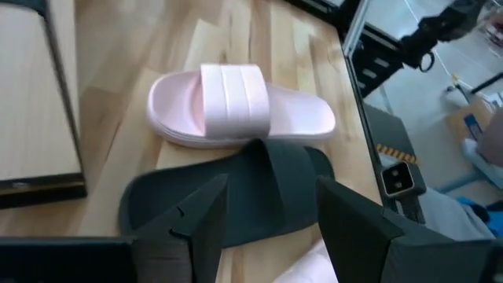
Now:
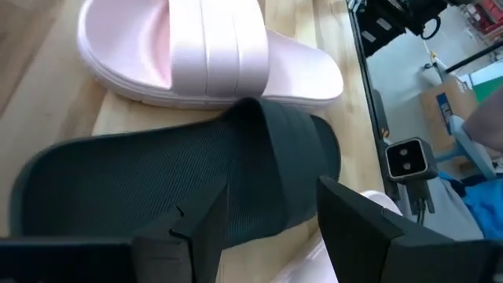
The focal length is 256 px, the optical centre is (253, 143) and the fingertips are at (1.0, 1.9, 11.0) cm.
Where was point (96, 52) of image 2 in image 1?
[158, 115]
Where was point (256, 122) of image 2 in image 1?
[263, 155]
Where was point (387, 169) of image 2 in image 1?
[383, 189]
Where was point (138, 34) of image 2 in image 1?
[182, 101]
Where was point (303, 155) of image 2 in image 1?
[298, 176]
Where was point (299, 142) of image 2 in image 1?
[295, 167]
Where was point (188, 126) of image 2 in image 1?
[216, 161]
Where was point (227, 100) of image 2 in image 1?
[242, 140]
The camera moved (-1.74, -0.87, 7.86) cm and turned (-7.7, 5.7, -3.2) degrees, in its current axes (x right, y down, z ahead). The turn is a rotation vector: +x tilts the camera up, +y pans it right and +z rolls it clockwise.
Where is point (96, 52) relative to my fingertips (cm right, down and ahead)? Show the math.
Match in image 1: (158, 115)
Lens distortion: small
Corrected for the turn = (158, 115) rotated by (7.7, -5.7, 3.2) degrees = (128, 71)
Parallax in x = 128 - 96 = 32 px
Pixels from centre = 128 - 253 = -125 px
Depth = (focal length * move right - pixels from centre * move ahead) / parallax = (256 * (-1.74) - (-125) * 7.86) / 32 = (-445.44 - (-982.5)) / 32 = 537.06 / 32 = 16.8 cm
Right of the camera ~ -10.4 cm
Down from the camera ~ -6.1 cm
Offset = (right, down, depth) - fingertips = (-10.4, -6.1, 16.8) - (1.0, 1.9, 11.0) = (-11.4, -8.0, 5.8) cm
Would closing now pinch that exact spot? no
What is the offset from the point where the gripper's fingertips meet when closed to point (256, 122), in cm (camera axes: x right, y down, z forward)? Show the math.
Match in image 1: (263, 155)
Lens distortion: small
Corrected for the turn = (263, 155) rotated by (7.7, -5.7, 3.2) degrees = (238, 120)
Parallax in x = 238 - 256 = -18 px
Pixels from centre = 238 - 253 = -15 px
Depth = (focal length * move right - pixels from centre * move ahead) / parallax = (256 * (-1.74) - (-15) * 7.86) / (-18) = (-445.44 - (-117.9)) / (-18) = -327.54 / (-18) = 18.2 cm
Right of the camera = (x - centre x) * depth / focal length = (256 - 253) * 18.2 / 256 = 0.2 cm
Down from the camera = (y - centre y) * depth / focal length = (122 - 143) * 18.2 / 256 = -1.5 cm
Offset = (right, down, depth) - fingertips = (0.2, -1.5, 18.2) - (1.0, 1.9, 11.0) = (-0.8, -3.4, 7.2) cm
Would closing now pinch that exact spot? no
